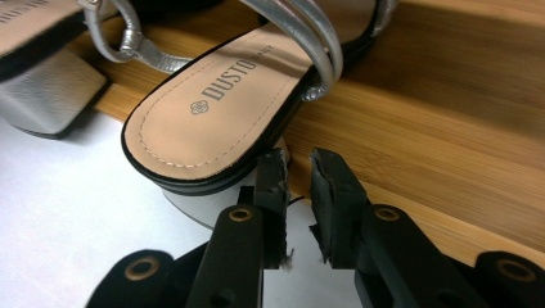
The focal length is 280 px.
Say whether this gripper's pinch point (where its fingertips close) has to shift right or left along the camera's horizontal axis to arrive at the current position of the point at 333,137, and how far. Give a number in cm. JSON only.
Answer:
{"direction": "right", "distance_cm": 2.5}

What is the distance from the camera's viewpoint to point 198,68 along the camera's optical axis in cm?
10.5

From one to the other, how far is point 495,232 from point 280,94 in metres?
0.12

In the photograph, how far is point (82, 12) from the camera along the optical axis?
148mm

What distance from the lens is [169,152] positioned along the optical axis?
0.280 ft

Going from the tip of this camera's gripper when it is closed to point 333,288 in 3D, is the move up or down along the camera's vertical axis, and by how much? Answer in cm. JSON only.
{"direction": "down", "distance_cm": 5.2}

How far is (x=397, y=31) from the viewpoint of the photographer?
18.7 centimetres

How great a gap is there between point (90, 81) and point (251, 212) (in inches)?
6.40

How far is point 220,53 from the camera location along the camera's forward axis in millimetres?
113

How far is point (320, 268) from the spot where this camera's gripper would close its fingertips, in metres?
0.05

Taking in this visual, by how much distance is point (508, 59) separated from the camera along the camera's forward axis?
168mm

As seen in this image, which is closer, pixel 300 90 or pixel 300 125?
pixel 300 90

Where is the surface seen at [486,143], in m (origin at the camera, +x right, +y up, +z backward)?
(0.112, 0.006, -0.145)

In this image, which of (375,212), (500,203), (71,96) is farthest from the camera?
(71,96)

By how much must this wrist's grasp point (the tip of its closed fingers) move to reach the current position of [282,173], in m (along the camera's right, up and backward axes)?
(-0.006, 0.003, 0.035)

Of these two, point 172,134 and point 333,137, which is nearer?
point 172,134

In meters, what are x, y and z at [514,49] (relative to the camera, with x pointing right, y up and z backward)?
(0.150, 0.065, -0.171)

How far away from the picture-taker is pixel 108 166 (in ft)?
0.55

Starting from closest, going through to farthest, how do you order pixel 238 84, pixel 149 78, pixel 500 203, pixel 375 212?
pixel 375 212
pixel 238 84
pixel 500 203
pixel 149 78

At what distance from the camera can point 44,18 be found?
142 millimetres

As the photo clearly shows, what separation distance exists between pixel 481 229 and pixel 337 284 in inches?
2.66

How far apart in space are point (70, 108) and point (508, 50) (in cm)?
26.9

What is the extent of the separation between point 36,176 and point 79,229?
5.2 centimetres

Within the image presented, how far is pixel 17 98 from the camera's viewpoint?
0.473 feet

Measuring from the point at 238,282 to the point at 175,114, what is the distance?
60mm

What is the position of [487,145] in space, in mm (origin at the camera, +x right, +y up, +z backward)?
(113, 5, -144)

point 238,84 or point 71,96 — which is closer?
point 238,84
